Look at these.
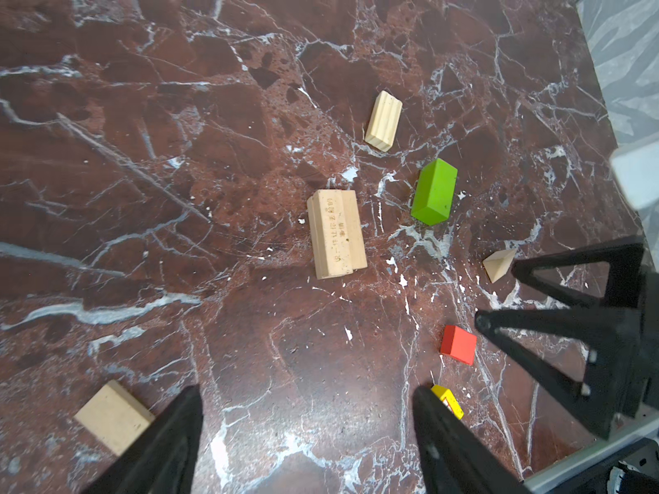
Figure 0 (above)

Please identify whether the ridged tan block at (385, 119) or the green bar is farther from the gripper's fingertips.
The ridged tan block.
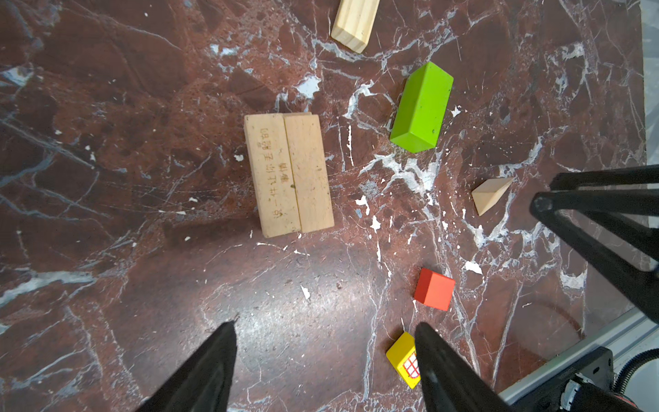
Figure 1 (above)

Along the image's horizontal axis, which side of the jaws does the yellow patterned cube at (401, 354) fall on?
Right.
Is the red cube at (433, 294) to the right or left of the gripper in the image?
Right.
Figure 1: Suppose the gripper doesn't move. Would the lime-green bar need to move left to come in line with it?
Yep.
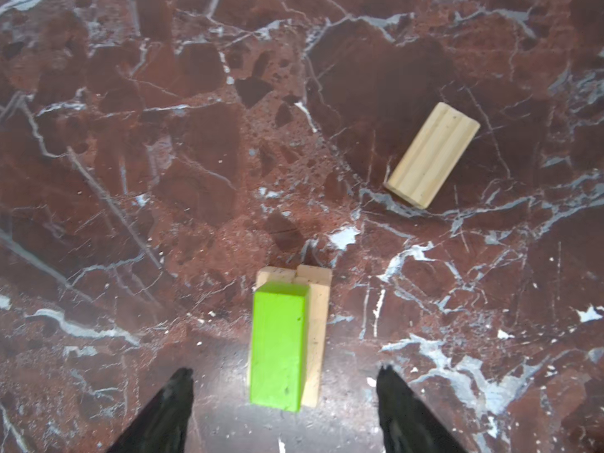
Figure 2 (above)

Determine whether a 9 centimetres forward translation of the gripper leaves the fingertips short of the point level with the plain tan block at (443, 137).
Yep.
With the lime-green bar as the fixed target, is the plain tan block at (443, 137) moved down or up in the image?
Down.
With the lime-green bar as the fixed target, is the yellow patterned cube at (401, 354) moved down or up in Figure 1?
Up.
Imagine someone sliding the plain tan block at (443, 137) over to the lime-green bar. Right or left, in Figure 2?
Left.
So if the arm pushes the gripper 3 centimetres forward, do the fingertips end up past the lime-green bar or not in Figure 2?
Nope.
